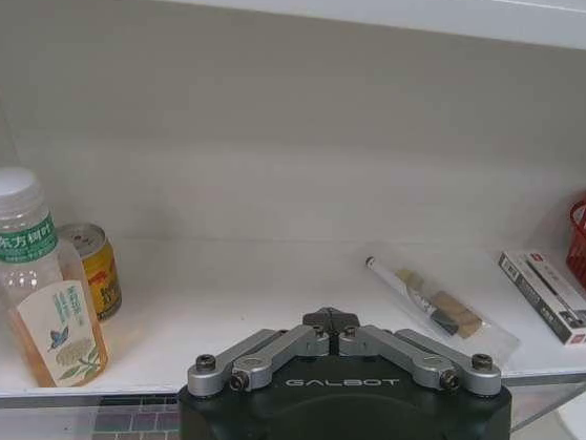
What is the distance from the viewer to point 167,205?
0.511 metres

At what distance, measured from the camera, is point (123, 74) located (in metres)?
0.425

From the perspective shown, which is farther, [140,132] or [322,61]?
[140,132]

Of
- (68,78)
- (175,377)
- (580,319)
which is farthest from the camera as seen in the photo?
(580,319)

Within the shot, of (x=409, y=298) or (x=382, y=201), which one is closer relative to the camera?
(x=409, y=298)

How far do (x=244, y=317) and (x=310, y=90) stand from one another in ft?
0.831

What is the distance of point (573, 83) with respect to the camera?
458 millimetres

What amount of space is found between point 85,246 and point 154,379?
0.443ft

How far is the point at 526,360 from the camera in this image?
427mm

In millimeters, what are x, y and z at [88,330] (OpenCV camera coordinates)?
(-166, 90, 339)

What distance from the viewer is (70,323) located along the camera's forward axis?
0.321m

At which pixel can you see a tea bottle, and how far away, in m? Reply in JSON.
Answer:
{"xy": [27, 272], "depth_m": 0.281}

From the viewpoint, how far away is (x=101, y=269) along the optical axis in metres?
0.383

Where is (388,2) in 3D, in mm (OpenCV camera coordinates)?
(43, -99, 187)

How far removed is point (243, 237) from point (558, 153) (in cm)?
41.7

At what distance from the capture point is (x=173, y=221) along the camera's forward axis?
0.525 metres

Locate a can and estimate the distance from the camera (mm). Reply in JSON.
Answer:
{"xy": [98, 268], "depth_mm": 381}

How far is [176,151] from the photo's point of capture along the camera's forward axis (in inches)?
18.63

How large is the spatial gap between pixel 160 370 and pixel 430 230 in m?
0.380
